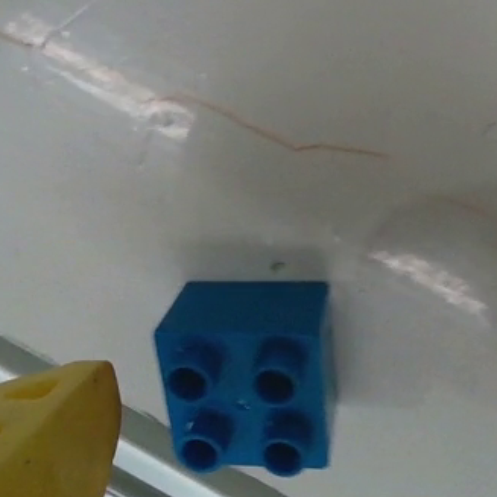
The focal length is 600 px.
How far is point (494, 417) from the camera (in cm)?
13.0
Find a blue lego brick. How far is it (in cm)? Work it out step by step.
Pixel: (243, 345)
Edge pixels: (244, 281), (244, 464)
Span in the image = 464 − 281 = 183 px
Actual span ≈ 3.5 cm
Depth = focal length × actual span ÷ span in the image = 600 × 3.5 ÷ 183 = 11.5 cm
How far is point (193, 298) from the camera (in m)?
0.122
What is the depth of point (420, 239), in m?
0.119
